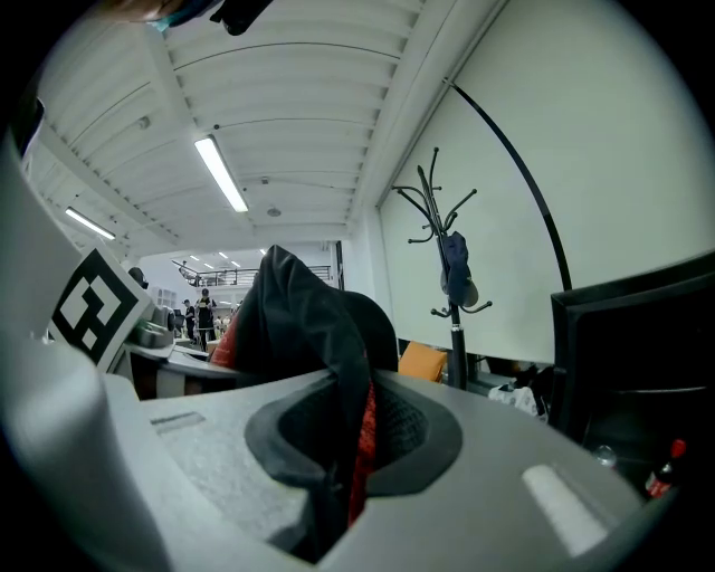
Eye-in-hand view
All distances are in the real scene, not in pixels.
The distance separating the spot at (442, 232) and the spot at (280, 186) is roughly 7.8 feet.
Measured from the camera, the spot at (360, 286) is 9.3 feet away.
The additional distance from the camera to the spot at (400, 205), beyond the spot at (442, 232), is 3.6 feet.
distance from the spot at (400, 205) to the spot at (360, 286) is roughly 4.9 feet
